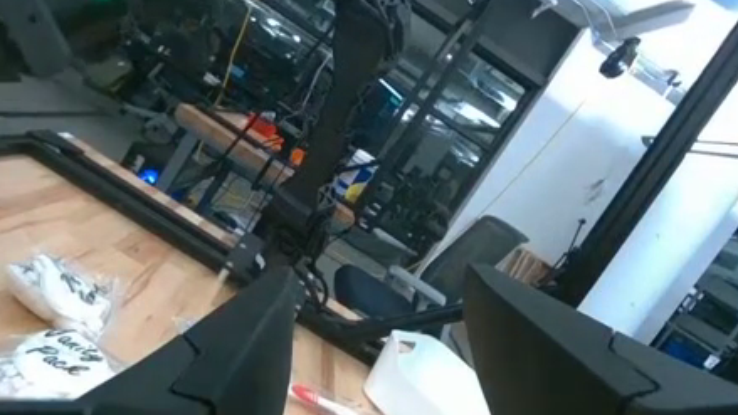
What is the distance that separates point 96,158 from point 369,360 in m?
0.509

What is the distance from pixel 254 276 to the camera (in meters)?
0.747

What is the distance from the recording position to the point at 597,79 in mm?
4495

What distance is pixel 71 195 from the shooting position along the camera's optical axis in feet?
2.191

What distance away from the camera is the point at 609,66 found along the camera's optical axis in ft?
14.418

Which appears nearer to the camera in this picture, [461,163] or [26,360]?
[26,360]

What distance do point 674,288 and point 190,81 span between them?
3994 millimetres

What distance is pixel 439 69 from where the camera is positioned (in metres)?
4.335

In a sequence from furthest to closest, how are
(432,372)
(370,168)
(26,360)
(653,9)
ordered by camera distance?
(653,9) → (370,168) → (432,372) → (26,360)

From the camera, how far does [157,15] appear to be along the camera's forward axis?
348 mm

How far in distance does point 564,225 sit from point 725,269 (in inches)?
50.47

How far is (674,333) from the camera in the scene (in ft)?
14.804

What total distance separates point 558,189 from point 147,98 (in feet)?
11.048

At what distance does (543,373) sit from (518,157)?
462.0 cm

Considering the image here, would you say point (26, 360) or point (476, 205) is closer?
point (26, 360)

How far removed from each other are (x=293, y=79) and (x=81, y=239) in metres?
3.593

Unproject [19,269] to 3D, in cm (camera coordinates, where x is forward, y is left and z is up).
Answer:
(41.7, 27.9, -5.0)

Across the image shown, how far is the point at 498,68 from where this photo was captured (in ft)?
14.830

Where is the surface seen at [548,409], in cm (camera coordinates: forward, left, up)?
(7.5, -2.4, -2.7)

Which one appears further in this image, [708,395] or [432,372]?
[432,372]

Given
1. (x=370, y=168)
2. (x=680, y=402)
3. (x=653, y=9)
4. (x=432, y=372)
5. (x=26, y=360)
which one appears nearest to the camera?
(x=680, y=402)

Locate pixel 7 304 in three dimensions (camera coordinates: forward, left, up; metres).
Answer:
(0.413, 0.285, -0.077)

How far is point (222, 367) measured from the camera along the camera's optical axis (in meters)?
0.064
